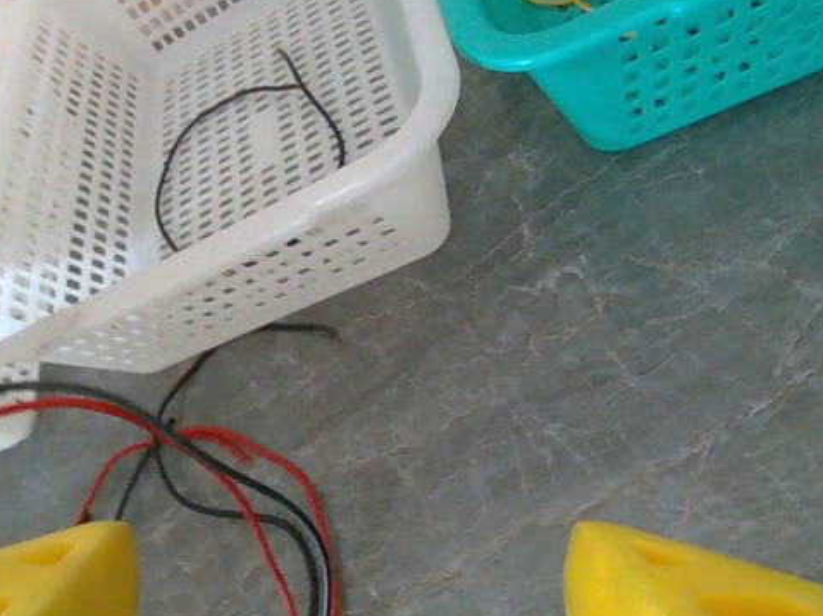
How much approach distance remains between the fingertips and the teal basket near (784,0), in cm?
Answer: 17.3 centimetres
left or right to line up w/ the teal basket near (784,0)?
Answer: right
